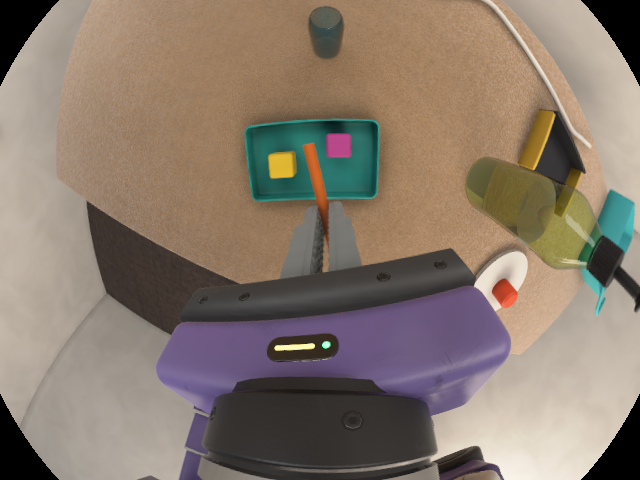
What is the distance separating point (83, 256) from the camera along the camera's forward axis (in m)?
1.27

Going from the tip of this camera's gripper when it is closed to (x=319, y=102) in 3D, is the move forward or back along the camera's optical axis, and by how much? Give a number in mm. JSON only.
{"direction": "forward", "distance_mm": 67}

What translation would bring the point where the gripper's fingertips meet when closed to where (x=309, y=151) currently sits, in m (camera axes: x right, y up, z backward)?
(-0.013, 0.045, 0.035)

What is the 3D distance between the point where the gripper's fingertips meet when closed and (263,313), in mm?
130

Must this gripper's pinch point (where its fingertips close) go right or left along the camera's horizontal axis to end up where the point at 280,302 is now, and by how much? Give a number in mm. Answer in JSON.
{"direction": "left", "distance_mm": 19}

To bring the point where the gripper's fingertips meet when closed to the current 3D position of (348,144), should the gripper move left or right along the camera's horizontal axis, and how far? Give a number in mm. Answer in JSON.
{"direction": "right", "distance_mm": 28}

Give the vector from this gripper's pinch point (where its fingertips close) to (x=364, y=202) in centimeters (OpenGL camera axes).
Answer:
(6.3, 3.7, -13.6)

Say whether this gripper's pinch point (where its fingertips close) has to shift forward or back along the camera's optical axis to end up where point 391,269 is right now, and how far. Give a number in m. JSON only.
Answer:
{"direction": "back", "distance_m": 0.115}

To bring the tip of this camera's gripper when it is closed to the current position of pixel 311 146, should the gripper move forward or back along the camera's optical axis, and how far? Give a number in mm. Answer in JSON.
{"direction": "back", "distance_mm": 36}

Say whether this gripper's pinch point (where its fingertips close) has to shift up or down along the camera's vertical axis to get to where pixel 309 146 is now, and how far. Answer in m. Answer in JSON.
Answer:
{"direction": "up", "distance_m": 0.049}

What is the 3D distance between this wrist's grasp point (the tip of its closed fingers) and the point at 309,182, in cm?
13.9

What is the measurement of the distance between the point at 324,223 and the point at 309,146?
2.53 inches

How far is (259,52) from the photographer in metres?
0.21

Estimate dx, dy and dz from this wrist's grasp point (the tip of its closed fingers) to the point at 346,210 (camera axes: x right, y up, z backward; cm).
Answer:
(3.6, 2.5, -14.3)

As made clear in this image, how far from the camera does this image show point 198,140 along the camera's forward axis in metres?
0.28

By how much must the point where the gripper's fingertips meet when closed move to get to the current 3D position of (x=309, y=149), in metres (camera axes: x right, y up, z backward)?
(-0.013, 0.047, 0.036)

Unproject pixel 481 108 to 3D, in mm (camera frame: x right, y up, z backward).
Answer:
(260, 212, -228)

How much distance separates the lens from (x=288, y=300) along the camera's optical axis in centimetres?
6.8
